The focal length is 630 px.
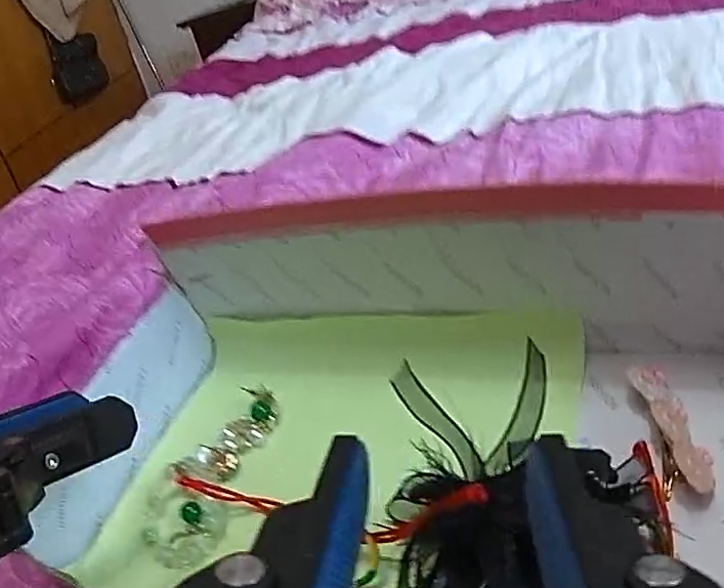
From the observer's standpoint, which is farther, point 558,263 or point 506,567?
point 558,263

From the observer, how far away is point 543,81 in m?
0.521

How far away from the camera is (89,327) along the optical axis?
38.3 cm

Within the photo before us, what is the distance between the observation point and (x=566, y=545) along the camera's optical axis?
83 millimetres

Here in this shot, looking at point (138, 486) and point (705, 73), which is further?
point (705, 73)

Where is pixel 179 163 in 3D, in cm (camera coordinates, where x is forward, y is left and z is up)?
(62.9, 19.2, 13.5)

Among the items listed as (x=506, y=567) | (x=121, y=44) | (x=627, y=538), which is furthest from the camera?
(x=121, y=44)

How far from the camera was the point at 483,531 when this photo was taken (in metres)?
0.160

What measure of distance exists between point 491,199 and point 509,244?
21 millimetres

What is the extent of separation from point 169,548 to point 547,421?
16.3 cm

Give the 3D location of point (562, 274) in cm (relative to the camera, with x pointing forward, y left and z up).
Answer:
(23.1, -7.6, 0.8)

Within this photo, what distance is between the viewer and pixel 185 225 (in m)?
0.285

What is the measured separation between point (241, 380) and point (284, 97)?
0.484 m

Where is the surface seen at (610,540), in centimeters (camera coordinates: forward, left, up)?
(8.1, -3.5, -3.6)

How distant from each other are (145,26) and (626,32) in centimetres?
217.2

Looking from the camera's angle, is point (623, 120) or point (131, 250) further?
point (131, 250)

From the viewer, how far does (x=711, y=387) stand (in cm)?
21.3

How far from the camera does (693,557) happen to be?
6.45 inches

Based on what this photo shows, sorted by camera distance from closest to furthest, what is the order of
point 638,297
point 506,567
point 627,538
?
point 627,538 → point 506,567 → point 638,297

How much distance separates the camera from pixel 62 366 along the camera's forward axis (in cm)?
37.0

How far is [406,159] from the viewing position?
0.464 m

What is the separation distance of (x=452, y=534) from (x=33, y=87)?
89.97 inches

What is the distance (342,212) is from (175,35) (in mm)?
2332
